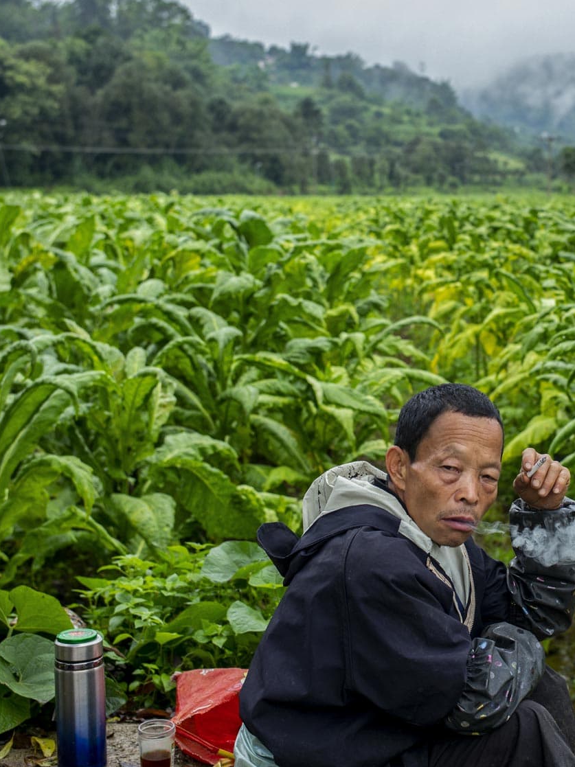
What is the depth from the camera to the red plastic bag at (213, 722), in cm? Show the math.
Edge pixels: (209, 668), (209, 764)
Actual size across the view ≈ 23.9 cm
Apparent size = 764 - 668 = 96 px
Focal length ≈ 1140 px
Depth = focal length × actual size / apparent size = 1140 × 23.9 / 96 = 283.8 cm
